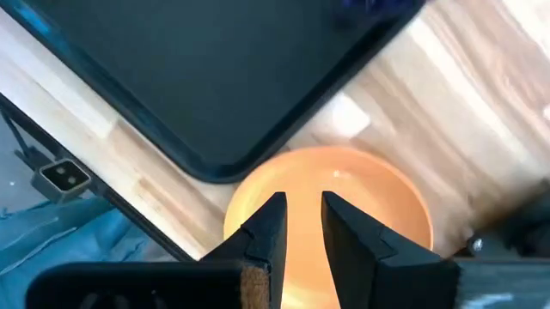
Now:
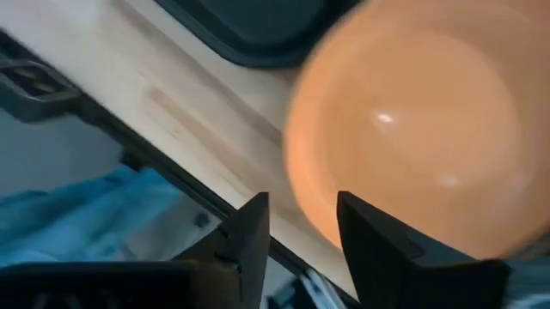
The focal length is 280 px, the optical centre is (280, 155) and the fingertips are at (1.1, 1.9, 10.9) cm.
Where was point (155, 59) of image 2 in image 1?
[146, 163]
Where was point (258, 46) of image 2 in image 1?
[212, 166]
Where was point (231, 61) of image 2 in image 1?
[194, 177]
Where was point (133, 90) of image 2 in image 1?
[130, 179]
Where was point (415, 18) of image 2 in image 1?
[317, 163]
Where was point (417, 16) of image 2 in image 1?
[316, 162]
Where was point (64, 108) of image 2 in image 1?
[83, 190]
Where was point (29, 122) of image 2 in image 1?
[60, 203]
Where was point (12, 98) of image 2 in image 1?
[51, 191]
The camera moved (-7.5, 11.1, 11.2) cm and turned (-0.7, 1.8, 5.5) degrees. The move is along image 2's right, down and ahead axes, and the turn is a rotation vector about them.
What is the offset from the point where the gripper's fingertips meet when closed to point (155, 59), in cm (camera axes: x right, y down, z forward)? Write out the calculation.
Same point in image 1: (146, 163)
Lens distortion: small
Without the rotation = (146, 163) rotated by (0.7, -1.8, -5.5) degrees = (136, 173)
Disparity in y = 173 − 59 = 114 px
Pixels from centre = 173 − 155 = 18 px
Depth = (focal length × move down − pixels from centre × move ahead) ÷ disparity = (280 × 11.1 − 18 × 11.2) ÷ 114 = (3108 − 201.6) ÷ 114 = 2906.4 ÷ 114 = 25.5 cm
Right of the camera = (x − centre x) × depth ÷ focal length = (155 − 280) × 25.5 ÷ 280 = -11.4 cm
Down from the camera = (y − centre y) × depth ÷ focal length = (59 − 155) × 25.5 ÷ 280 = -8.7 cm
From the fingertips = (right, down, depth) − fingertips = (-11.4, -8.7, 25.5) − (1.1, 1.9, 10.9) = (-12.5, -10.6, 14.6) cm
Between the fingers? no
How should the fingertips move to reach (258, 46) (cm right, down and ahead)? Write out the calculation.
Same point in image 1: (212, 166)
Lens distortion: small
Without the rotation = (212, 166) rotated by (0.7, -1.8, -5.5) degrees = (204, 170)
Disparity in y = 170 − 46 = 124 px
Pixels from centre = 170 − 155 = 15 px
Depth = (focal length × move down − pixels from centre × move ahead) ÷ disparity = (280 × 11.1 − 15 × 11.2) ÷ 124 = (3108 − 168) ÷ 124 = 2940 ÷ 124 = 23.7 cm
Right of the camera = (x − centre x) × depth ÷ focal length = (258 − 280) × 23.7 ÷ 280 = -1.9 cm
Down from the camera = (y − centre y) × depth ÷ focal length = (46 − 155) × 23.7 ÷ 280 = -9.2 cm
From the fingertips = (right, down, depth) − fingertips = (-1.9, -9.2, 23.7) − (1.1, 1.9, 10.9) = (-3.0, -11.1, 12.8) cm
Between the fingers? no
